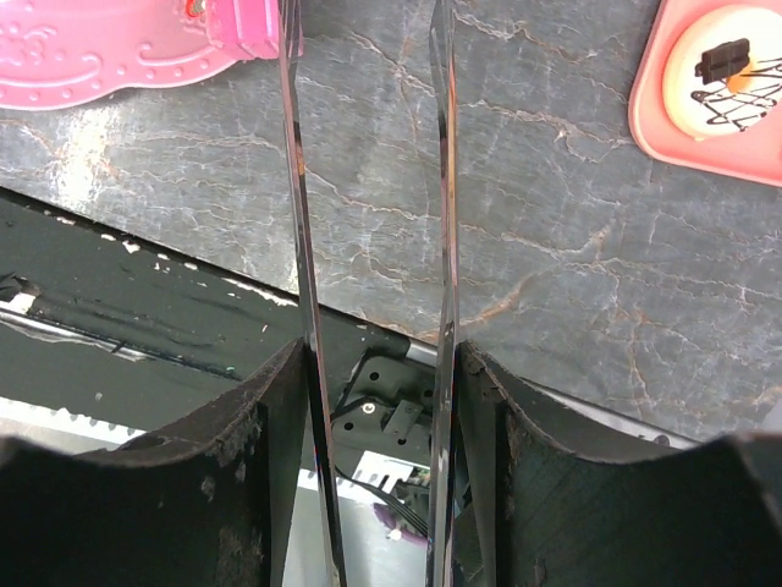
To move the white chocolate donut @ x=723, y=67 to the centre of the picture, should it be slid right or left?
left
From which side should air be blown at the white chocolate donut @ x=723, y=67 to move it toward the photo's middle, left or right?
right
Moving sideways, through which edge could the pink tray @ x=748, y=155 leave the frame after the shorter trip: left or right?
right
